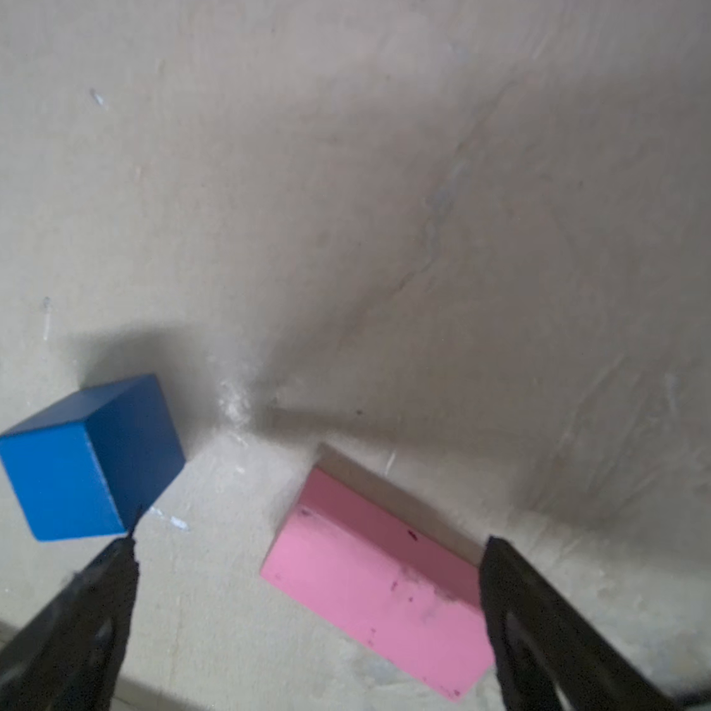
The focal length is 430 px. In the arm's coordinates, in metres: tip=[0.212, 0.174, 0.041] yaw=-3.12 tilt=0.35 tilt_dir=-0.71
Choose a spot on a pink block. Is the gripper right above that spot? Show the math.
Pink block: pixel (360, 567)
Going straight down, the gripper lands at: (319, 527)
Offset right in the picture ≈ 0.011 m
Offset up in the picture ≈ -0.008 m
Picture right, in the arm's axes = (cos(yaw), sin(yaw)) = (cos(-3.12), sin(-3.12)) = (-1.000, -0.022)
Picture up, in the arm's axes = (-sin(yaw), cos(yaw)) = (0.022, -1.000)
Move = offset right × picture right + offset up × picture up = 0.011 × (-1.000, -0.022) + (-0.008) × (0.022, -1.000) = (-0.011, 0.008) m
New position = tip + move = (0.212, 0.174) + (-0.011, 0.008) = (0.201, 0.182) m
Distance to move = √((-0.011)² + 0.008²) = 0.014 m
Lined up (within 0.02 m)? 0.014 < 0.02, so yes
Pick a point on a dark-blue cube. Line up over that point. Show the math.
Dark-blue cube: pixel (90, 456)
Going straight down, the gripper lands at: (319, 527)
Offset right in the picture ≈ -0.052 m
Offset up in the picture ≈ 0.020 m
Picture right, in the arm's axes = (cos(yaw), sin(yaw)) = (cos(-3.12), sin(-3.12)) = (-1.000, -0.022)
Picture up, in the arm's axes = (-sin(yaw), cos(yaw)) = (0.022, -1.000)
Move = offset right × picture right + offset up × picture up = -0.052 × (-1.000, -0.022) + 0.020 × (0.022, -1.000) = (0.052, -0.019) m
New position = tip + move = (0.212, 0.174) + (0.052, -0.019) = (0.264, 0.155) m
Distance to move = √(0.052² + (-0.019)²) = 0.055 m
Lined up before the move (within 0.02 m)? 0.055 ≥ 0.02, so no
